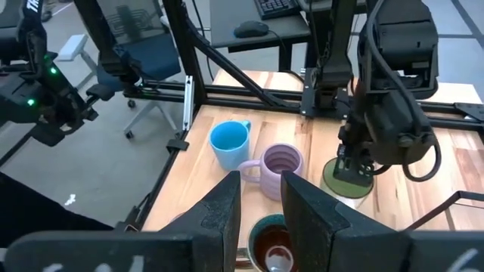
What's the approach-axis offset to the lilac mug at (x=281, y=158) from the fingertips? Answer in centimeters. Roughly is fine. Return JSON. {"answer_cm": 37}
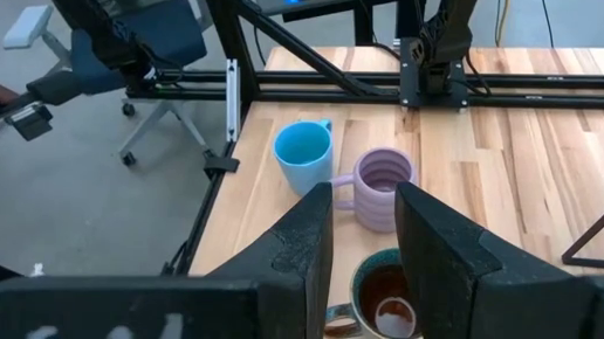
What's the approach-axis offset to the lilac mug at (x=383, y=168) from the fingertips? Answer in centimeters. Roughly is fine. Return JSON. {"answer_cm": 40}
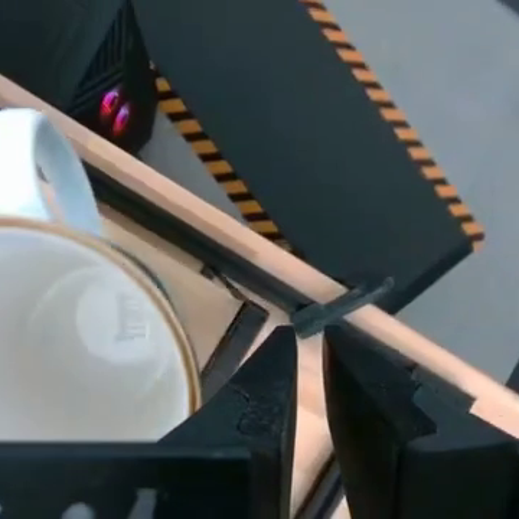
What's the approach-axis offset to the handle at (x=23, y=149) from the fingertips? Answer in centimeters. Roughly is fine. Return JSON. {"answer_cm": 4}
